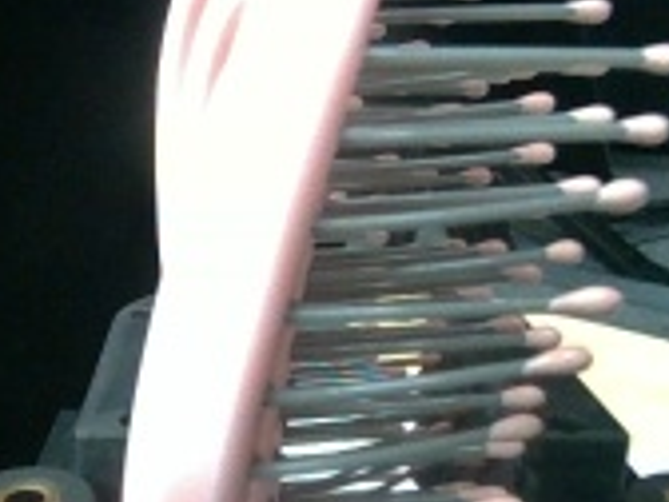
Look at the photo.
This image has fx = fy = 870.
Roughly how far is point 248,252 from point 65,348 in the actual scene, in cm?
~120.3 cm

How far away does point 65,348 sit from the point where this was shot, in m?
Roughly 1.197 m from the viewpoint.

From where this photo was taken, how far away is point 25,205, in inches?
I'd say 43.9 in.

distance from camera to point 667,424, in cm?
Looks like 46.3 cm.

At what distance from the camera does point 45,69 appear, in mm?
Looks like 1098 mm.

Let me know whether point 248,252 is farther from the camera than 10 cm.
nope

